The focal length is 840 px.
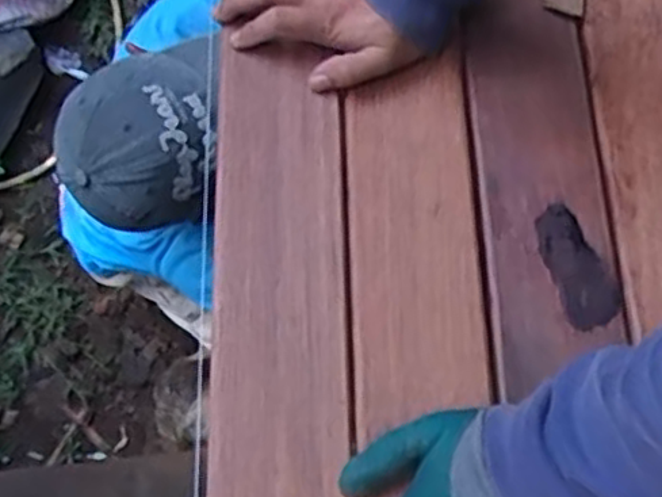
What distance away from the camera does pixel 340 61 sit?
61.0 centimetres

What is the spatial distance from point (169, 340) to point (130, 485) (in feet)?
1.36

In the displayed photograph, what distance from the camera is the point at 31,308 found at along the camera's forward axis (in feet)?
5.31

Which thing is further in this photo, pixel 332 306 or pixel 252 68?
pixel 252 68

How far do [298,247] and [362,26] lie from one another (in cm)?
16.8

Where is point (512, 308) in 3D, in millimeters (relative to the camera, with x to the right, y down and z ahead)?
(120, 40, 567)

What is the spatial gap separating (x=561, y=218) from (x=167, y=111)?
0.37 meters

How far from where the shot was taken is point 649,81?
0.64m

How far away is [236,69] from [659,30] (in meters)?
0.32

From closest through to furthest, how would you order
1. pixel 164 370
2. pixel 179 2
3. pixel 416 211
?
pixel 416 211 → pixel 179 2 → pixel 164 370

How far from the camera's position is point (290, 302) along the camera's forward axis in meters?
0.56

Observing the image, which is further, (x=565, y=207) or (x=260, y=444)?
(x=565, y=207)

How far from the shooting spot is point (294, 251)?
57.2 cm

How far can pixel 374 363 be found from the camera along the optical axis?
545mm

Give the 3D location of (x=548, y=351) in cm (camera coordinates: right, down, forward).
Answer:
(14.1, 6.7, 55.7)

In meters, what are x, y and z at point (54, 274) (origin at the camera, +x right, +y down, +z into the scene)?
(-0.551, 0.051, 1.649)

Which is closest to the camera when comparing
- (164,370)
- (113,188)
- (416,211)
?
(416,211)

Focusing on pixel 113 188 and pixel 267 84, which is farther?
pixel 113 188

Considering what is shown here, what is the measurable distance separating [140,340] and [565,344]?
1178mm

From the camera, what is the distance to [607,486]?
39.8cm

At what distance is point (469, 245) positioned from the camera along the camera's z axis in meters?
0.58

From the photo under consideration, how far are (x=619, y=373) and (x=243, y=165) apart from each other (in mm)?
307

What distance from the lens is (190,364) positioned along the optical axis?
1.59m
